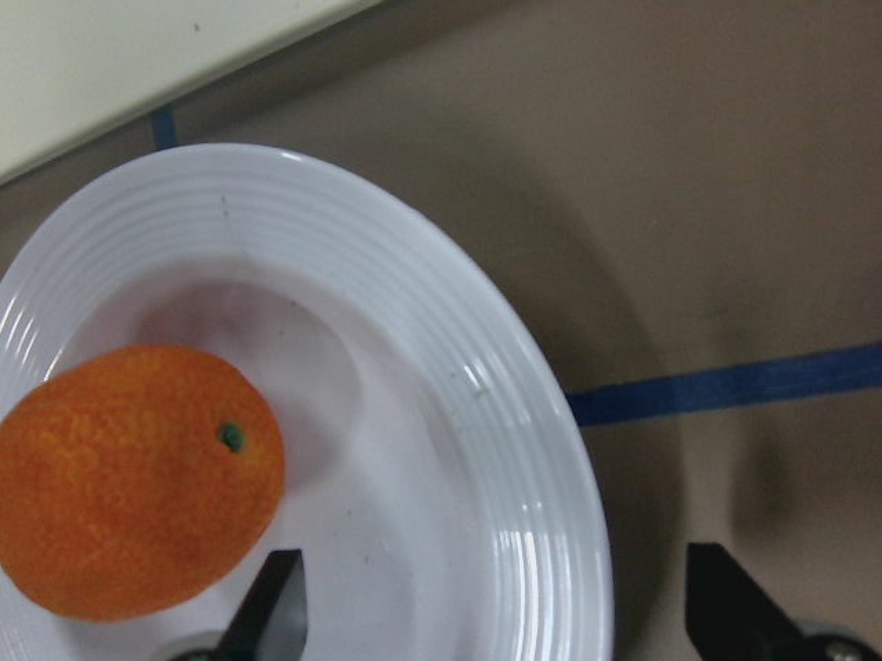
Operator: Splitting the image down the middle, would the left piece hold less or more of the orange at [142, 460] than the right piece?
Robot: More.
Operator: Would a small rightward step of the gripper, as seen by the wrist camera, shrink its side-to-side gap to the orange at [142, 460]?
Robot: No.
